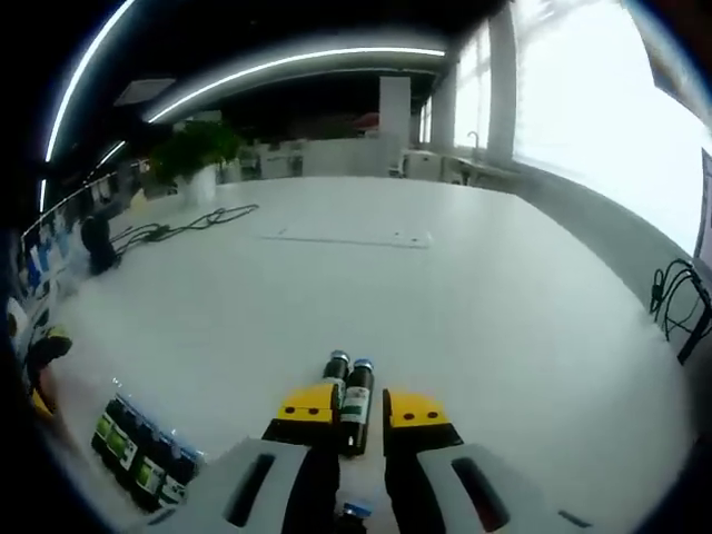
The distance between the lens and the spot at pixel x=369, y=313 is 22.7 cm.
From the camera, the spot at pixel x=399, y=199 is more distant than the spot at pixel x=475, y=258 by 25.4 cm.
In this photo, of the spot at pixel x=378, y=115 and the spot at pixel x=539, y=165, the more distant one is the spot at pixel x=378, y=115.
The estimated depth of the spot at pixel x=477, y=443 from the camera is 11.2 cm.
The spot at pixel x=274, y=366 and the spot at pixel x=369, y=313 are 10.3 cm apart.
